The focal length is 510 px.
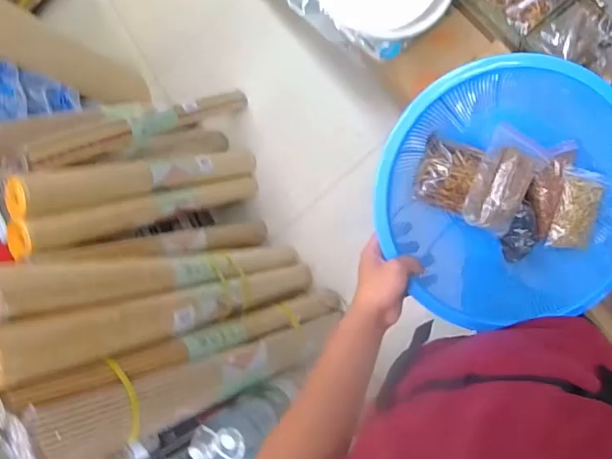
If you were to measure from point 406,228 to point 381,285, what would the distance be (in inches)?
4.83

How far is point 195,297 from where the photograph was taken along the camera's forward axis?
40.16 inches

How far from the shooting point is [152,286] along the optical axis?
0.92 meters

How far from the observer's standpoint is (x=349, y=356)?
54.6 cm

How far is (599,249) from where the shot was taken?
1.992 feet

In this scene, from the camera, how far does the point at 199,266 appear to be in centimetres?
112.1

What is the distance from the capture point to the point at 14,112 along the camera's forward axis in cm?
110.1

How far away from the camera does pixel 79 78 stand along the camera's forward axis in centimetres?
163.2

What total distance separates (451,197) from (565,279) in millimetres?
198

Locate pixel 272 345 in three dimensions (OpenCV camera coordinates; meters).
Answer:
(-0.084, 0.277, 1.188)

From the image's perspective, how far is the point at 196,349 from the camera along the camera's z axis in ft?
3.22

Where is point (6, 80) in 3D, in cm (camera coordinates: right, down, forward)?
(-81.6, -35.8, 113.7)

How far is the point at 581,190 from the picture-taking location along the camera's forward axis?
1.954 feet

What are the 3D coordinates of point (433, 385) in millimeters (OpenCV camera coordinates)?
(118, 153, 462)
